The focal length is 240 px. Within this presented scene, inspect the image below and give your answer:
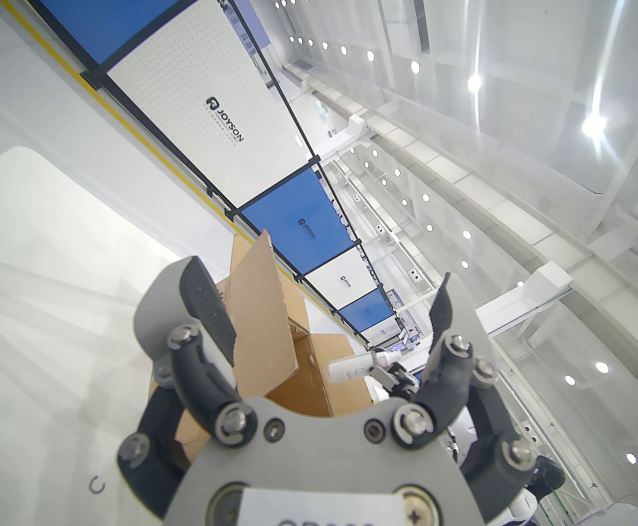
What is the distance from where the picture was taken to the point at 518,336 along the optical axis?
8143mm

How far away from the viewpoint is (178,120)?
1.927 metres

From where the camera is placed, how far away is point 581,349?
645.2cm

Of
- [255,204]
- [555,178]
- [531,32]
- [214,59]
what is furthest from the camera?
[555,178]

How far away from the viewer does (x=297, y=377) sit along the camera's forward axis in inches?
23.14

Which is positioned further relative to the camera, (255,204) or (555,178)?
(555,178)

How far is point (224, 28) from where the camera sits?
1614 millimetres

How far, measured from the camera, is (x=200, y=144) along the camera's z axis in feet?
6.864

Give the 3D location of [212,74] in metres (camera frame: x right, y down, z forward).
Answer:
(-0.888, -1.481, 1.783)

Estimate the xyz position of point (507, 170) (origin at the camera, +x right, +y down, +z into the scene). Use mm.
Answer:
(5809, -2977, 7296)

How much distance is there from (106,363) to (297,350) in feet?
1.310

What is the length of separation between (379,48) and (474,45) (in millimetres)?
3597

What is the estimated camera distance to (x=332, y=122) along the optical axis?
9.766 meters

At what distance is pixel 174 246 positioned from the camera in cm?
160.7

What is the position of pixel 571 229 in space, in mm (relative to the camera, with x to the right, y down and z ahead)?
(7265, -989, 6506)

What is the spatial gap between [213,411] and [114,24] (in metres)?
2.568

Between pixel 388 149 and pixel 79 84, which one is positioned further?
pixel 388 149

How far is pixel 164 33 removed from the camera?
1536mm

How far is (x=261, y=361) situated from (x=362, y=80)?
12553 millimetres

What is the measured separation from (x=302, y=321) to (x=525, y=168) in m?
9.280

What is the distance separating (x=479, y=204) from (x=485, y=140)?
205.9cm

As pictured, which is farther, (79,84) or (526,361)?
(526,361)

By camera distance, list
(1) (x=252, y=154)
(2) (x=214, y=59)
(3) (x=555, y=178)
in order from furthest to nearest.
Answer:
(3) (x=555, y=178) > (1) (x=252, y=154) > (2) (x=214, y=59)
